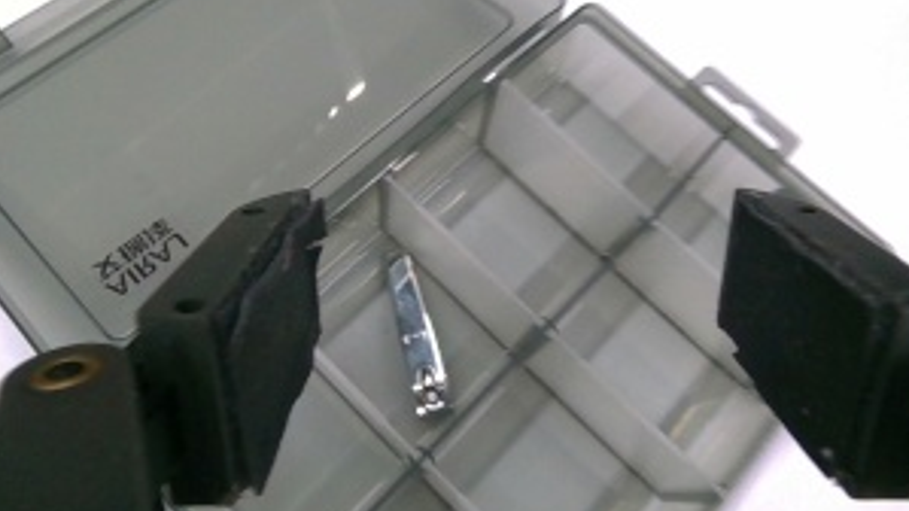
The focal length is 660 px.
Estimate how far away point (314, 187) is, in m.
0.224
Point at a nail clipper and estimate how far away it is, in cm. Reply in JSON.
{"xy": [418, 357], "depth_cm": 21.0}
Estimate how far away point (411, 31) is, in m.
0.250
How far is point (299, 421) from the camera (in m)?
0.202
